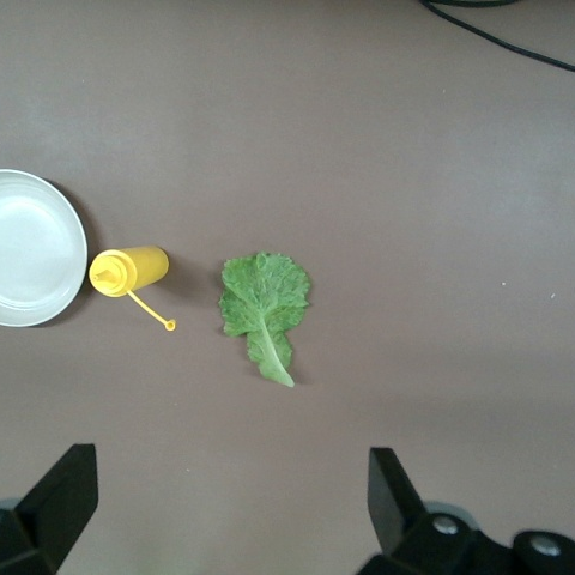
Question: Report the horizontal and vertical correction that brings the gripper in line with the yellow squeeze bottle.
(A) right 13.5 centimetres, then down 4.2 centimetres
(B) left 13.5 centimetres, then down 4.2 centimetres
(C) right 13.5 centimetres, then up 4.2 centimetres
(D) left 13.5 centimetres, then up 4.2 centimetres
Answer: (D)

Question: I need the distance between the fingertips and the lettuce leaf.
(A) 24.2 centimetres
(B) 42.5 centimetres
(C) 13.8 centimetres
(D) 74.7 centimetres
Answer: (B)

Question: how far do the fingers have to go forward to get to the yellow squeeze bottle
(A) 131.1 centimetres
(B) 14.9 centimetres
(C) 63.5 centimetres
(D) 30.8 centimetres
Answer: (D)

